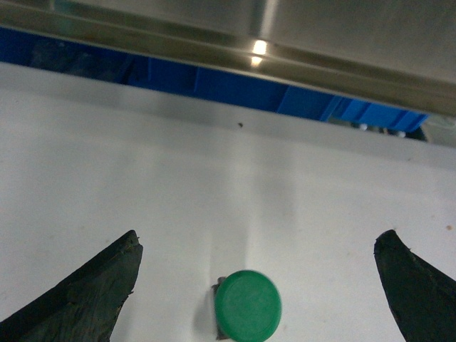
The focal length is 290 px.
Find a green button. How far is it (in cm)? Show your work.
Pixel: (247, 305)
Edges: (213, 306), (281, 306)
Apparent span = 281 - 213 = 68 px
Actual span: about 3.8 cm
Depth = focal length * actual span / apparent span = 290 * 3.8 / 68 = 16.2 cm
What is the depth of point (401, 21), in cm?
19.1
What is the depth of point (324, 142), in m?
0.319
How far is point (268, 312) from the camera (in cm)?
15.4
